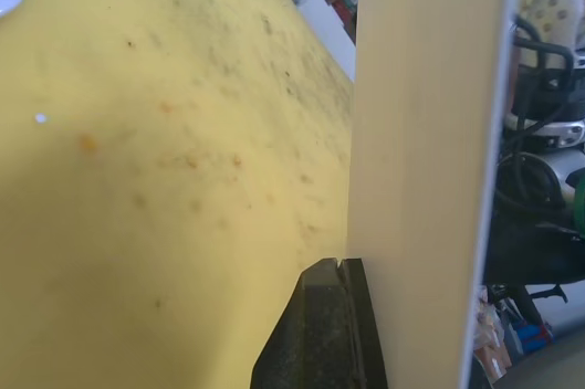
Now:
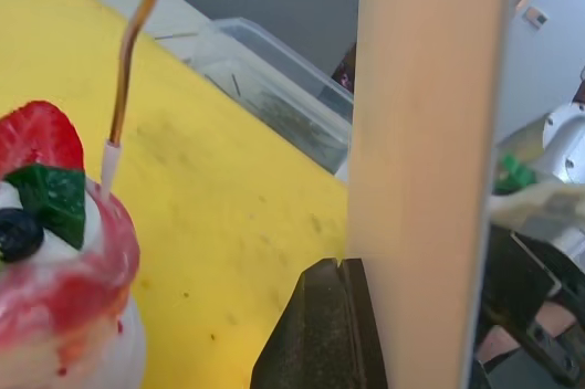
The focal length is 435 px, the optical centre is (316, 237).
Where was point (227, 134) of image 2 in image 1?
out of view
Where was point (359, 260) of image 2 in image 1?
on the gripper
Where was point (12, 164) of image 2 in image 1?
out of view
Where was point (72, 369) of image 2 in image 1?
out of view
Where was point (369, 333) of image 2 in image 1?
on the gripper
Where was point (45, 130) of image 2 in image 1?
out of view
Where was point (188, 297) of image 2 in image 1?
out of view
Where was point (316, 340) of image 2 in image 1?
on the gripper
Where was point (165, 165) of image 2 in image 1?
out of view
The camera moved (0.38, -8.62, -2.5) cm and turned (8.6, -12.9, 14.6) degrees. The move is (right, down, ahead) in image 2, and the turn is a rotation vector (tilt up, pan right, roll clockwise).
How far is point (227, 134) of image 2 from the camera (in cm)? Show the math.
Same point in image 1: out of view, so can't triangulate
Depth by eye ~ 36.7 cm
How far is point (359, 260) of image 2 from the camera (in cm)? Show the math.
Same point in image 1: it moves with the camera, so can't triangulate
Depth by eye ~ 8.0 cm
